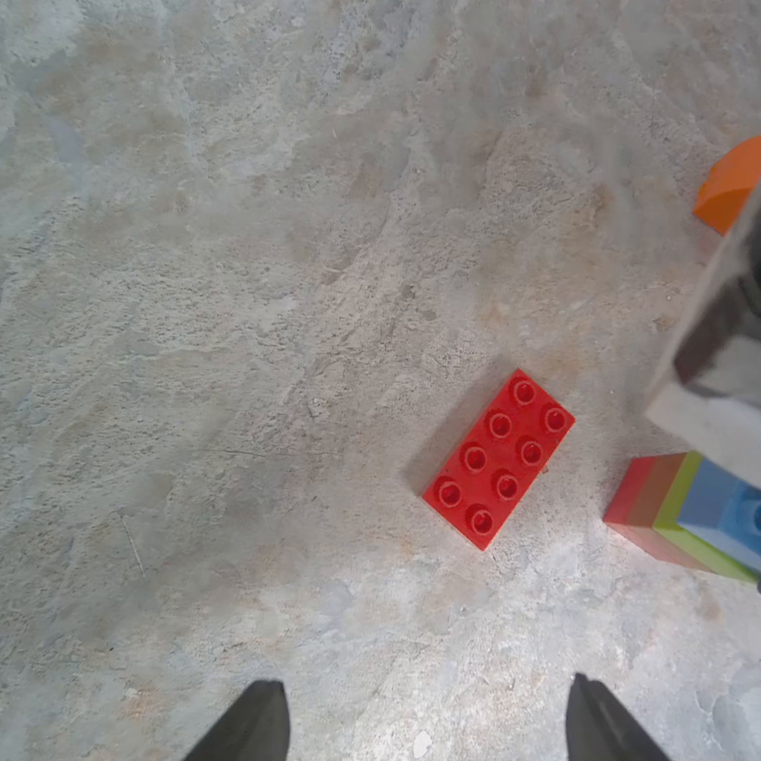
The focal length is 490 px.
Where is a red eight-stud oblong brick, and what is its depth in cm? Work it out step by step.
Position in the image: (497, 459)
Edge pixels: (452, 525), (548, 393)
Apparent size = √((548 − 452)² + (525 − 393)²) = 163 px
Physical size ≈ 6.2 cm
Depth = focal length × physical size ÷ apparent size = 490 × 6.2 ÷ 163 = 18.6 cm
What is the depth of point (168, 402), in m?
0.195
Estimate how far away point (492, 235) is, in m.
0.220
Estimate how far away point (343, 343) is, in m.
0.207
